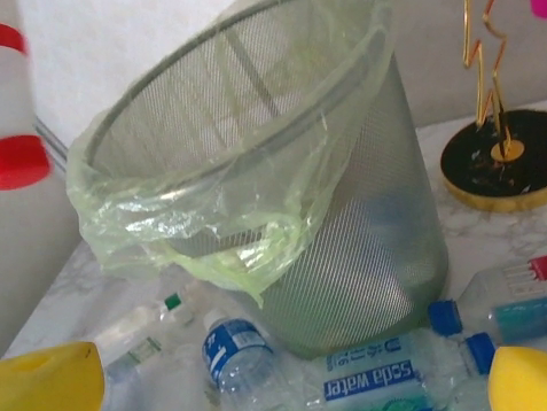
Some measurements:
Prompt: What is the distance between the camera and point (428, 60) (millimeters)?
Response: 592 mm

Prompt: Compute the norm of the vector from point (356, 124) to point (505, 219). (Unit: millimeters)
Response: 294 mm

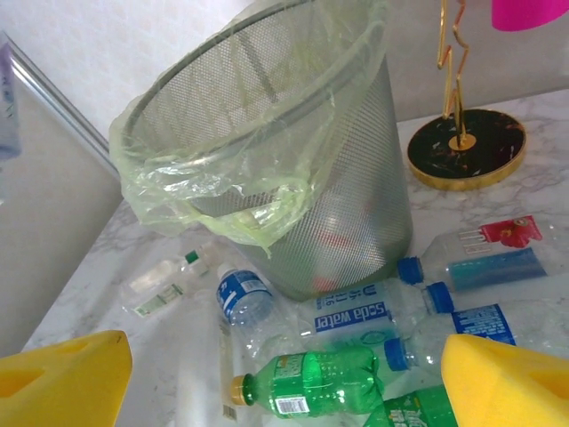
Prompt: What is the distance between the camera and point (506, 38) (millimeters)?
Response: 504 mm

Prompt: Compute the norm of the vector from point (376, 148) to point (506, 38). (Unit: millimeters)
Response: 376 mm

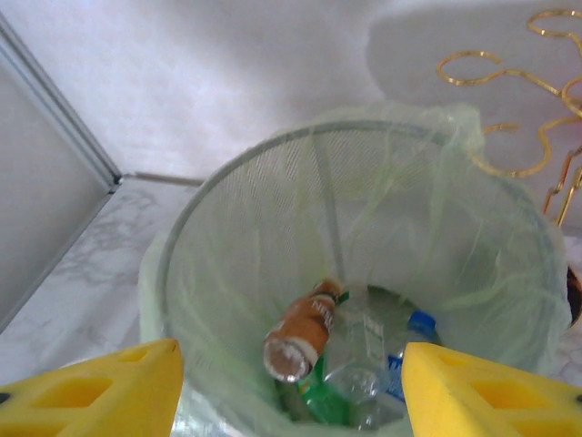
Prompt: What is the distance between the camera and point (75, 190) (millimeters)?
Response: 786 mm

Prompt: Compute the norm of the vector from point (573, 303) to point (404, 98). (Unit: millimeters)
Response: 330 mm

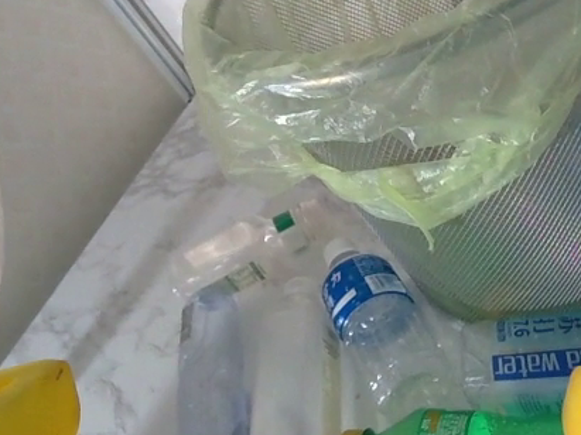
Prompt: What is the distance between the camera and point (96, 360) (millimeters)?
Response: 628 mm

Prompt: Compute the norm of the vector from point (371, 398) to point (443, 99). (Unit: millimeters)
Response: 251 mm

